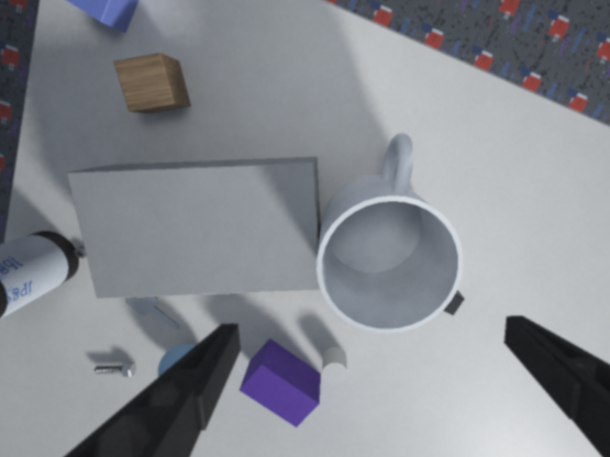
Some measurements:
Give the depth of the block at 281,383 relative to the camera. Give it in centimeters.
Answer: 32.2 centimetres
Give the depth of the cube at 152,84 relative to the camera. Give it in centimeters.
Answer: 27.1 centimetres
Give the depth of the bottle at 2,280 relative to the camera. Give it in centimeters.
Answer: 27.6 centimetres
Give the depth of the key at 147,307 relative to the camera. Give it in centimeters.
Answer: 35.6 centimetres
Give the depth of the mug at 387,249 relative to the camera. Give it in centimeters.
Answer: 32.2 centimetres
